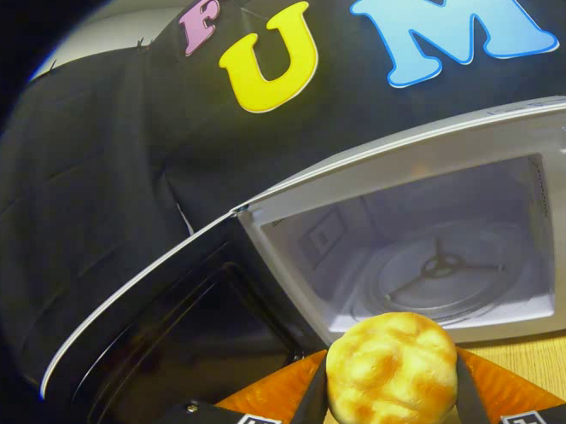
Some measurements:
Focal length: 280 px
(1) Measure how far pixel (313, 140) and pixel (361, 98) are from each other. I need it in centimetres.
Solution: 15.6
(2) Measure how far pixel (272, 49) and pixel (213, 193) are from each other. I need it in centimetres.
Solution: 50.8
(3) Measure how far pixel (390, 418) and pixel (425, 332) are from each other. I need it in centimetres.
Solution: 5.3
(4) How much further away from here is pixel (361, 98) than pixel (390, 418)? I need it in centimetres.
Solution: 44.4
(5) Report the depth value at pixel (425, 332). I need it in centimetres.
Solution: 10.9
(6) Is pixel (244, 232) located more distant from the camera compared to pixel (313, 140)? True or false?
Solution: False.
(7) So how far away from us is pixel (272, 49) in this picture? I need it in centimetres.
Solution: 61.0
